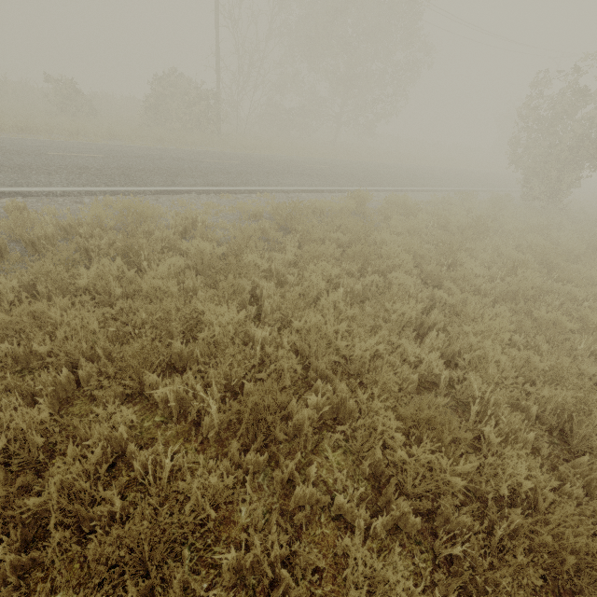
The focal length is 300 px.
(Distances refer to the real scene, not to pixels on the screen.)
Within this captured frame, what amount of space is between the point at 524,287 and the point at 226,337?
549 centimetres

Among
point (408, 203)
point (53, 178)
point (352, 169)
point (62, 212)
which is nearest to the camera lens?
point (62, 212)

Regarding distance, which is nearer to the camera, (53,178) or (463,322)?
(463,322)

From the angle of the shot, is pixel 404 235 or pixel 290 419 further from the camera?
pixel 404 235

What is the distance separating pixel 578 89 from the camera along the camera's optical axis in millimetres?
12344

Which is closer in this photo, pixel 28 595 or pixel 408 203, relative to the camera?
pixel 28 595

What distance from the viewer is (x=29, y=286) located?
414cm

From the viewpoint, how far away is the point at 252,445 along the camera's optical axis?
102 inches

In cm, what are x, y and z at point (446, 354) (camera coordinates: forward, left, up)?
(409, -203, -76)

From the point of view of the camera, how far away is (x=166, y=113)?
62.8 feet

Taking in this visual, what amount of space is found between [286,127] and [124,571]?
30.9m

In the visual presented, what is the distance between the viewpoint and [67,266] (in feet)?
14.4

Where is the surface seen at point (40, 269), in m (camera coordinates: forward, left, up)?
(4.04, 3.49, 0.40)

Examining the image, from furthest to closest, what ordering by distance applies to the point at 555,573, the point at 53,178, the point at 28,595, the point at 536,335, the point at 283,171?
1. the point at 283,171
2. the point at 53,178
3. the point at 536,335
4. the point at 555,573
5. the point at 28,595

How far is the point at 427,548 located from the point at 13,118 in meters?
20.9

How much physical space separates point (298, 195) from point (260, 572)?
394 inches

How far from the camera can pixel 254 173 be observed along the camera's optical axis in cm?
1148

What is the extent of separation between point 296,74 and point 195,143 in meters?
12.1

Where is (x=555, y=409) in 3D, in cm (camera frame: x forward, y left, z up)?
(351, -302, -131)

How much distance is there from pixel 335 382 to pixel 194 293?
2558 millimetres

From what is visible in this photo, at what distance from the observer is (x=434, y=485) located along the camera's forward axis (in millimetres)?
2504

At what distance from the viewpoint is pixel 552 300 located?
564 centimetres

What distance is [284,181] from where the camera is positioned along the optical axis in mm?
11188
